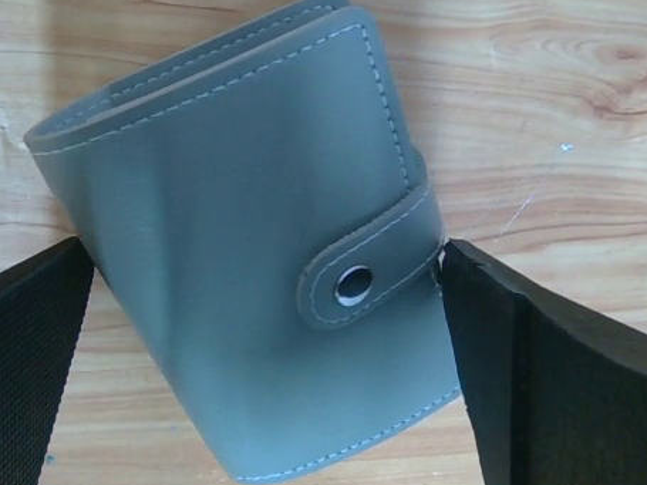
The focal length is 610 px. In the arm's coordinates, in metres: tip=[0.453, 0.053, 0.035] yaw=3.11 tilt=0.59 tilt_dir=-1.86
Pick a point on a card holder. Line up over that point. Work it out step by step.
Card holder: pixel (248, 205)
Going straight down, the gripper lands at: (265, 252)
Error right in the picture ≈ -0.006 m
Error up in the picture ≈ 0.019 m
Picture right, in the arm's axes = (cos(yaw), sin(yaw)) = (cos(3.11), sin(3.11)) = (-1.000, 0.032)
Picture up, in the arm's axes = (-sin(yaw), cos(yaw)) = (-0.032, -1.000)
Move = error right * picture right + error up * picture up = -0.006 * (-1.000, 0.032) + 0.019 * (-0.032, -1.000) = (0.005, -0.019) m
New position = tip + move = (0.453, 0.053) + (0.005, -0.019) = (0.458, 0.034) m
Distance to move = sqrt(0.005^2 + (-0.019)^2) = 0.01965 m
Lined up already (within 0.02 m)? 0.01965 < 0.02, so yes
